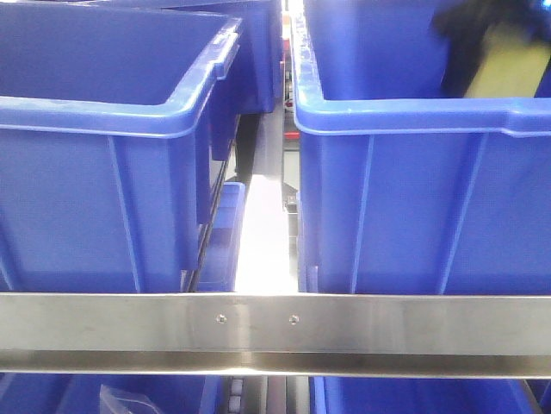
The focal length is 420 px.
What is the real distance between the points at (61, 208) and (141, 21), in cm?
33.8
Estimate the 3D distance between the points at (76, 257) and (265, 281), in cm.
14.7
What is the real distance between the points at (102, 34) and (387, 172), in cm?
45.1
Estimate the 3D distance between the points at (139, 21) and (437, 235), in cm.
45.4
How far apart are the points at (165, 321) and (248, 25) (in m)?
0.41
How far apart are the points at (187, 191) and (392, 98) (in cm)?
49.3
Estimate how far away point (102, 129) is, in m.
0.25
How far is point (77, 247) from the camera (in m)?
0.32
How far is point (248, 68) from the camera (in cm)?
60.3
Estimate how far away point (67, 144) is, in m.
0.27
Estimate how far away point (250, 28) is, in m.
0.57
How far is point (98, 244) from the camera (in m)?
0.32
